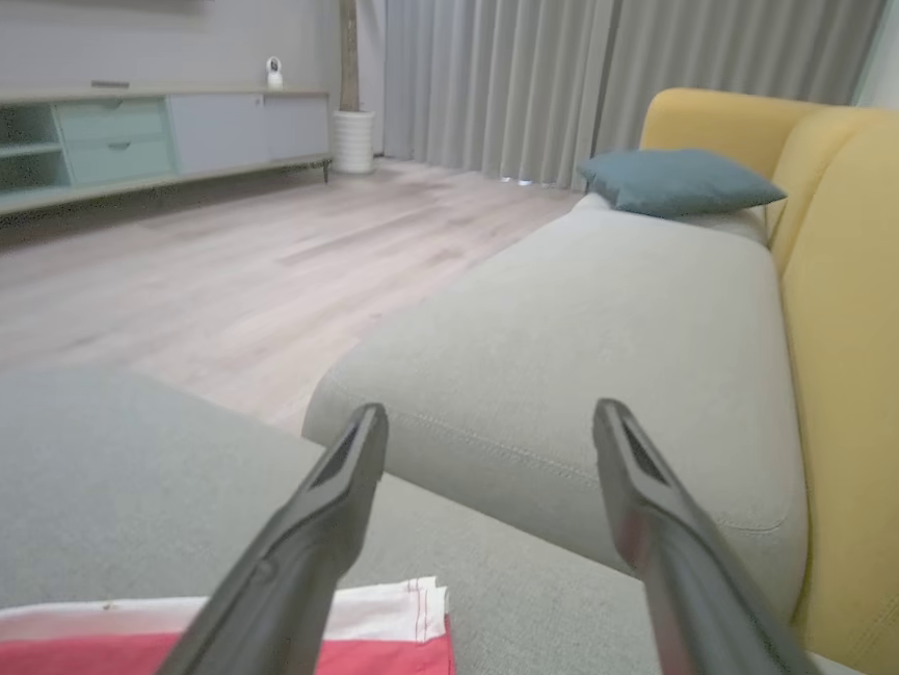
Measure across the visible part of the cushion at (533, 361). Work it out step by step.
Physical size: about 53.3 cm
Edges: (385, 321), (798, 435)
Size in pixels = sqrt((798 - 385)^2 + (435 - 321)^2) = 428 px
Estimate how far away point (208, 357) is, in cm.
124.8
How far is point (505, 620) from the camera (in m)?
0.308
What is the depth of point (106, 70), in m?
2.121
